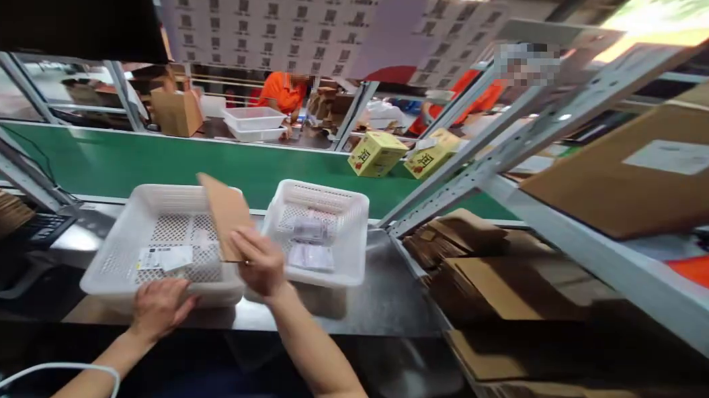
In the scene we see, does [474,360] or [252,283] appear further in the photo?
[474,360]

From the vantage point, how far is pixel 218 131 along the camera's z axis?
2490 mm

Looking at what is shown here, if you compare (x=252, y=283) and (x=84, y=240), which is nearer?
(x=252, y=283)

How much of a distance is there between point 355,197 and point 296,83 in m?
1.66

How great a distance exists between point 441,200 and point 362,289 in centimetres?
50.7

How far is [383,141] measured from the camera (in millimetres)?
1440

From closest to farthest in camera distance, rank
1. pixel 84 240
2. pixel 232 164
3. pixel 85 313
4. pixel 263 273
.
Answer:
1. pixel 263 273
2. pixel 85 313
3. pixel 84 240
4. pixel 232 164

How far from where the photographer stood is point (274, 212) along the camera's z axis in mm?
676

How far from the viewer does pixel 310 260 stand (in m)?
0.66

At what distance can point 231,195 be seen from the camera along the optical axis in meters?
0.34

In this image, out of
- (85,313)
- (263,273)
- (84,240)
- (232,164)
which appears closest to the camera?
(263,273)

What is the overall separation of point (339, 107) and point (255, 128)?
0.94 m

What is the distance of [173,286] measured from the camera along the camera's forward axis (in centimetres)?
26.7

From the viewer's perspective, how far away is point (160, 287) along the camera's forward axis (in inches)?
10.24

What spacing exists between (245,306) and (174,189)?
54.4 cm

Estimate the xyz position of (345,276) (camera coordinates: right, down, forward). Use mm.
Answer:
(-21, 311, 674)

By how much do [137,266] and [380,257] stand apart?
0.90 meters

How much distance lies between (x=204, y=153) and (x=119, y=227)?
4.722 feet

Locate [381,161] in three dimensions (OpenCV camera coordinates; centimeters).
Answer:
(13.4, -28.3, 143.8)

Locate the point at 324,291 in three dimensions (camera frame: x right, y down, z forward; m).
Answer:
(-0.095, 0.445, 0.769)

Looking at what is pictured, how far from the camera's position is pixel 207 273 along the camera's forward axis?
431mm

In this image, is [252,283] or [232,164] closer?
[252,283]

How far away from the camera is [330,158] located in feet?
5.36
